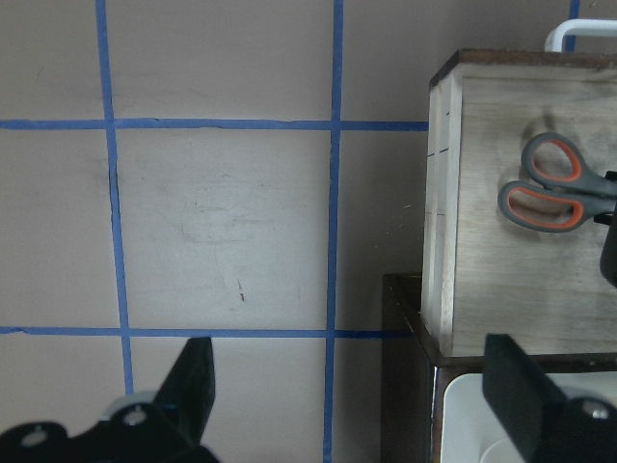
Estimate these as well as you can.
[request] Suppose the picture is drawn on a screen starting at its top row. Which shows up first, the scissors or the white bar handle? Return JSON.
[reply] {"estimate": "the white bar handle"}
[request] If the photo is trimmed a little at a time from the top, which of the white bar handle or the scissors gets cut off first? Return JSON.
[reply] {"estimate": "the white bar handle"}
